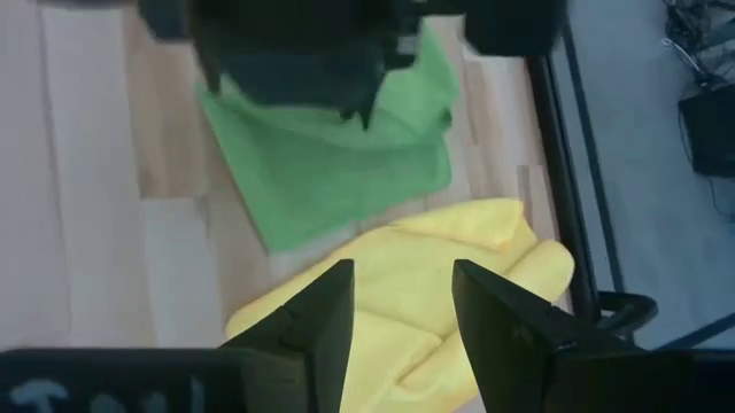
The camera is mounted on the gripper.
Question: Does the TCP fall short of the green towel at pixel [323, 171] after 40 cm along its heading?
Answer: no

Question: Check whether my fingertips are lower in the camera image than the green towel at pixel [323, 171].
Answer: yes

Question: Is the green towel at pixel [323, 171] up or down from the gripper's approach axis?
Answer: down

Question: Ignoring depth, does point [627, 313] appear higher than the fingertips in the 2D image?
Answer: no

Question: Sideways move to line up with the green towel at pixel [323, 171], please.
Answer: left: 4.9 cm

